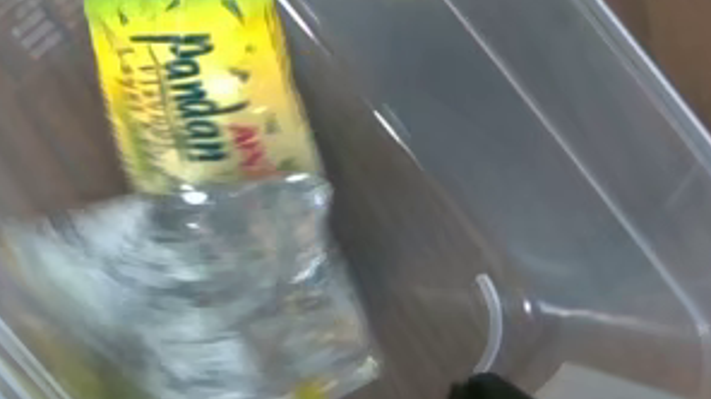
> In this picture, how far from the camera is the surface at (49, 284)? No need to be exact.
Around 21cm.
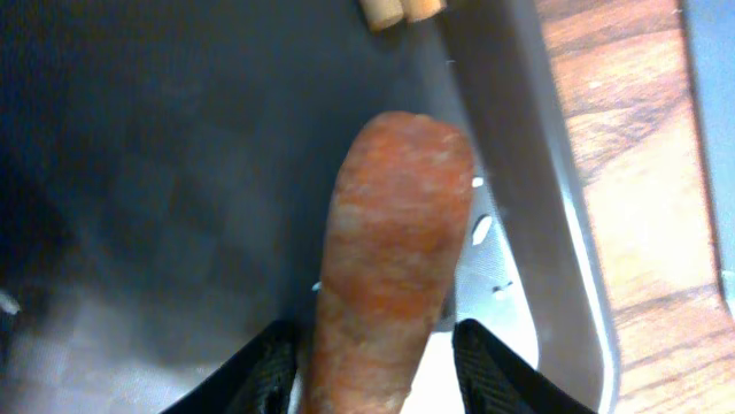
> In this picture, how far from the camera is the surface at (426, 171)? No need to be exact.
Around 6cm.
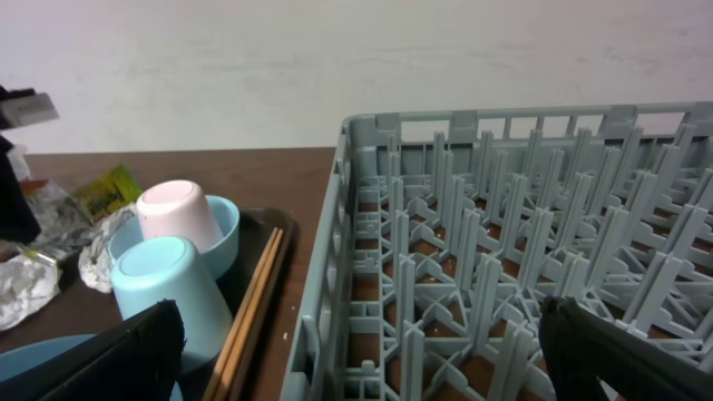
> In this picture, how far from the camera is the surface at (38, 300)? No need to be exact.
Around 33cm.
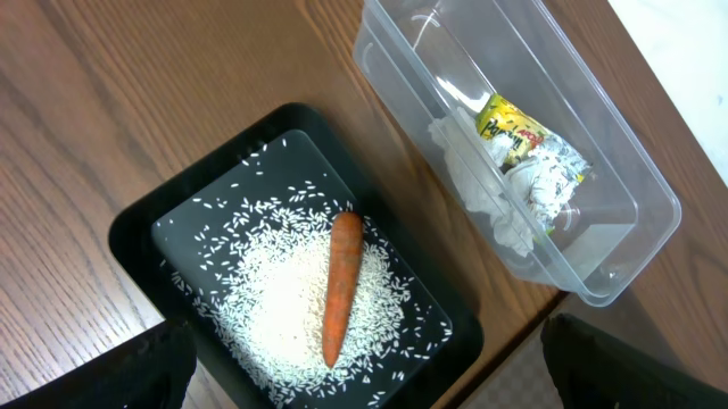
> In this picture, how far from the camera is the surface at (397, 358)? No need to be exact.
Around 34cm.
